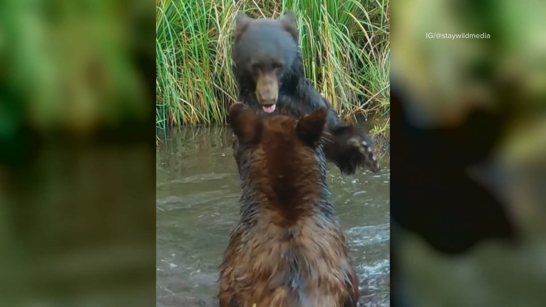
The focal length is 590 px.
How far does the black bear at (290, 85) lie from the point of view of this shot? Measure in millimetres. Approx. 2351 mm
